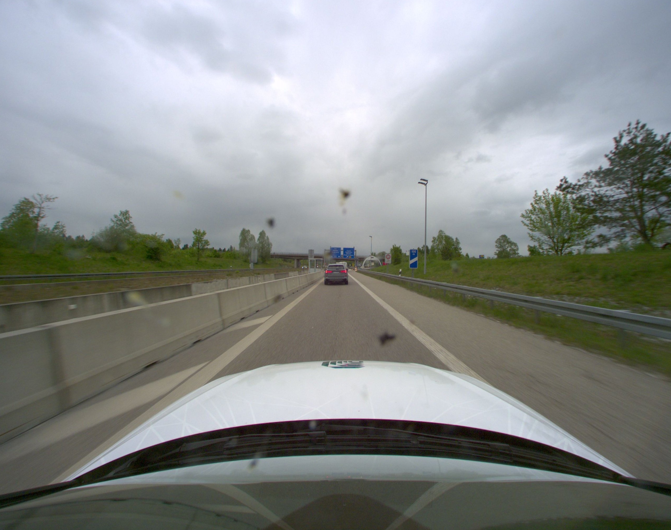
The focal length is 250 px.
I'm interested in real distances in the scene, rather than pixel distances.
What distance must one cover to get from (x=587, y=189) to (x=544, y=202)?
297 inches

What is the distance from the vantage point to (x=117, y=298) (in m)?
7.31

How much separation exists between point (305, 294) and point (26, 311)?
9656 millimetres

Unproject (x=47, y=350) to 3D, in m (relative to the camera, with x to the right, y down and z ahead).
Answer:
(-3.01, 0.88, 2.71)

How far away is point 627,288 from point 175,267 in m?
47.3

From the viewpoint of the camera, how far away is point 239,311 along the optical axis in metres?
7.34

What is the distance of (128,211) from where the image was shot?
4561 cm

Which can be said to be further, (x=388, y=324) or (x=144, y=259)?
(x=144, y=259)

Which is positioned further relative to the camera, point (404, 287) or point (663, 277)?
point (404, 287)

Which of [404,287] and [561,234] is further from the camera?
[561,234]

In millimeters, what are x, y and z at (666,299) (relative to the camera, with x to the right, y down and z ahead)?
(9439, 984, 7118)

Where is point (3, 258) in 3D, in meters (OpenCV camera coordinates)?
(-27.15, -0.50, 21.25)

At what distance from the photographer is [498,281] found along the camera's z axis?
15.1 meters

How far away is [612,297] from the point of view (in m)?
8.49

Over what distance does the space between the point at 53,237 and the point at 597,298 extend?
156 feet

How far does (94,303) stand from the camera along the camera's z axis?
6.67m

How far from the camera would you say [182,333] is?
4795 mm

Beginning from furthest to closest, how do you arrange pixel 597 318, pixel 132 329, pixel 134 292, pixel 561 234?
pixel 561 234 → pixel 134 292 → pixel 597 318 → pixel 132 329

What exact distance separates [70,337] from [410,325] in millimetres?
6092

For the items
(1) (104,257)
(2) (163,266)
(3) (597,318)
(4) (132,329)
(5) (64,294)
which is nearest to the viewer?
(4) (132,329)

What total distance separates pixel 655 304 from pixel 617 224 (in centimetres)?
1448

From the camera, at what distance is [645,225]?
1557 cm

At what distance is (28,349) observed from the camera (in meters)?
2.57
